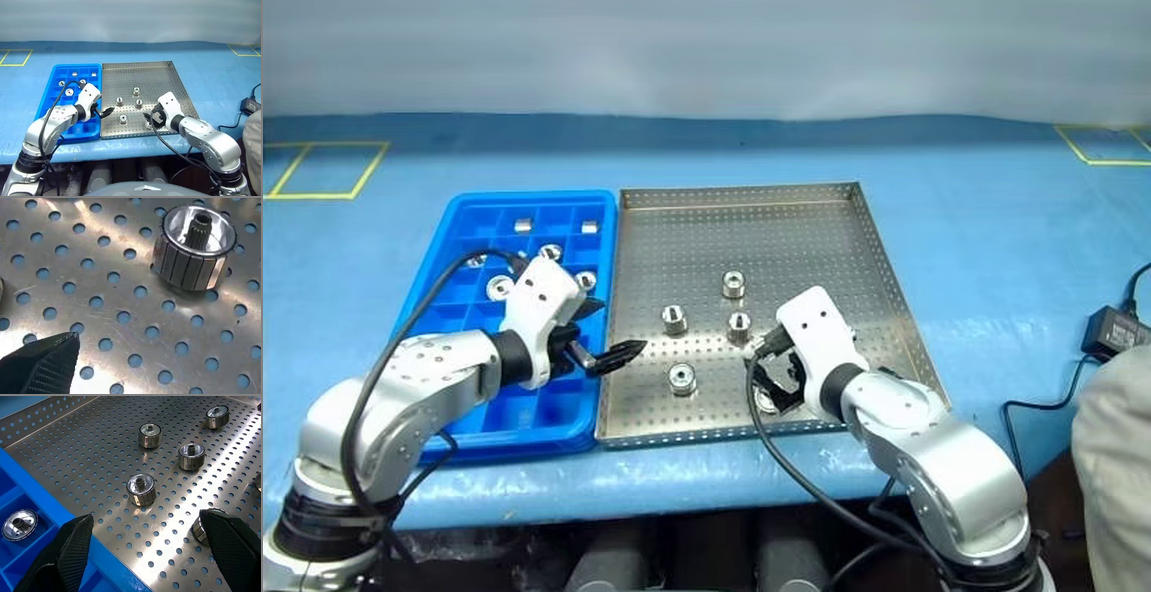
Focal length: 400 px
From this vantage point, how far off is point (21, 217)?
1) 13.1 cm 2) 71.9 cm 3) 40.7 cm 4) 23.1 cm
4
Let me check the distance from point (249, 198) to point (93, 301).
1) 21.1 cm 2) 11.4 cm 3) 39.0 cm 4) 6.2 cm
2
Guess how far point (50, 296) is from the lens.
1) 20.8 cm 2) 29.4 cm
1
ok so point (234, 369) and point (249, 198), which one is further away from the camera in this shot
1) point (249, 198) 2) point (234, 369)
1
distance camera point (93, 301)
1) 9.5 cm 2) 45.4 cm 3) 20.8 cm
3
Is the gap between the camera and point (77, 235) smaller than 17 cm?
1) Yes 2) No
2
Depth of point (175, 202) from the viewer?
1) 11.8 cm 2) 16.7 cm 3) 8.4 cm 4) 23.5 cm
4
